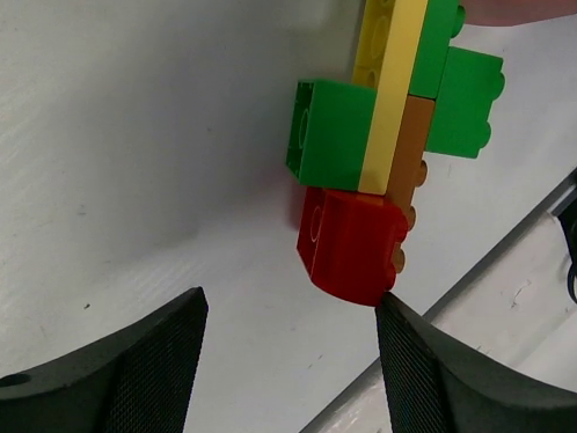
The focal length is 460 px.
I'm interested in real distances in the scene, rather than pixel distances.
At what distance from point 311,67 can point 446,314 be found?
0.527ft

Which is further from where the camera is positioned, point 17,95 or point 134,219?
point 134,219

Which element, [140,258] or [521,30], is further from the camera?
[521,30]

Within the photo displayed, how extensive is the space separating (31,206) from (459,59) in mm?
141

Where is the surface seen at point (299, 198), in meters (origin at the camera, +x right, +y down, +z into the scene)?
(0.005, -0.007, 0.186)

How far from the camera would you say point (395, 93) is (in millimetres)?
135

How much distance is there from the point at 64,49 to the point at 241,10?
5.5cm

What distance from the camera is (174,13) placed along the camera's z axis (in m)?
0.14

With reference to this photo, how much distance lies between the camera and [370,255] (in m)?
0.14

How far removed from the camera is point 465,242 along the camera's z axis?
0.783ft

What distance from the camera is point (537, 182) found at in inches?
9.57

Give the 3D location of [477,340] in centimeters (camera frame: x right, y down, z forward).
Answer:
(11.7, 7.7, 27.1)

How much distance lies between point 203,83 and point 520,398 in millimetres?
131

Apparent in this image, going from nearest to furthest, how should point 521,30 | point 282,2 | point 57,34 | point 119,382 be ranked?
1. point 119,382
2. point 57,34
3. point 282,2
4. point 521,30

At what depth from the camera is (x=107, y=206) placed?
15.6cm

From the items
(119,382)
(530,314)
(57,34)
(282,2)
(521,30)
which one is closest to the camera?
(119,382)

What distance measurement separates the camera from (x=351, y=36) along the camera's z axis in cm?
16.8

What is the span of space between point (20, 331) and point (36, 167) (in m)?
0.06

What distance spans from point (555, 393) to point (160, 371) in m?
0.08

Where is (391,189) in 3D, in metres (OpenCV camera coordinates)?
(0.032, -0.008, 0.142)

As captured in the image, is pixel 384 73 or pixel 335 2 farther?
pixel 335 2

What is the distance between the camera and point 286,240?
0.19m

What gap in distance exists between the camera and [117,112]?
14.6 cm
